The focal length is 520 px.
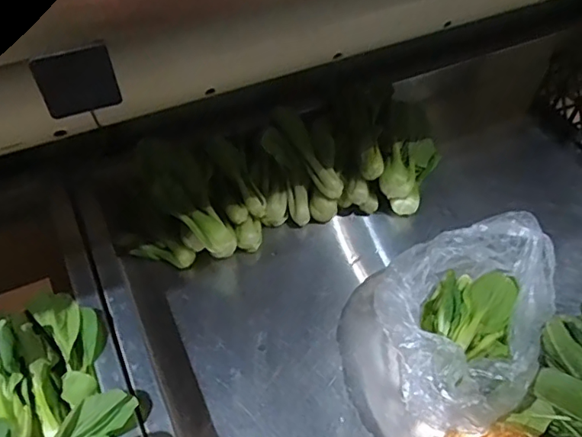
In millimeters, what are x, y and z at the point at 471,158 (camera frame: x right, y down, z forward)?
(303, -101, 872)

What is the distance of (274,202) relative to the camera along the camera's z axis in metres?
0.762

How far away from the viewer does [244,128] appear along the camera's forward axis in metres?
0.881

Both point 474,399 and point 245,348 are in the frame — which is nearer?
point 474,399

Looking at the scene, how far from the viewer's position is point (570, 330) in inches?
22.84

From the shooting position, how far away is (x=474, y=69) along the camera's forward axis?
99.3cm

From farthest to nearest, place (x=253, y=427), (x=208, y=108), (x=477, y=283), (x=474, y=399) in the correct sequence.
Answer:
(x=208, y=108), (x=477, y=283), (x=253, y=427), (x=474, y=399)

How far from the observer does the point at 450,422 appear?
553mm

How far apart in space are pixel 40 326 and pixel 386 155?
20.22 inches

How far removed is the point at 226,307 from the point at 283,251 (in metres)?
0.121

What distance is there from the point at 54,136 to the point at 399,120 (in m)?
0.496

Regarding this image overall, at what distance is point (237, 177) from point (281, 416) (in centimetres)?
32.6

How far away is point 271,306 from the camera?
2.289 ft

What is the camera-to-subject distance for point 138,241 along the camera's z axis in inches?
28.62

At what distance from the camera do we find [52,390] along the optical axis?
0.552 meters

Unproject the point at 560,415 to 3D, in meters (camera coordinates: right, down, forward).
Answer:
(0.294, 0.215, 0.567)

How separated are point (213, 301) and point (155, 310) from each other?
0.075m

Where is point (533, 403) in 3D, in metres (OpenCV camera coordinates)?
(0.276, 0.210, 0.592)

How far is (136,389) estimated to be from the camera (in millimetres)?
556

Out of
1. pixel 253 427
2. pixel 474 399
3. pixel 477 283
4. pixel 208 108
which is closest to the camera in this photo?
pixel 474 399

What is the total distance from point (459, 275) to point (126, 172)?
489mm

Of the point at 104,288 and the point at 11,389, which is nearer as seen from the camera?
the point at 11,389

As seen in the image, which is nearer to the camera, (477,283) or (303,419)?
(303,419)
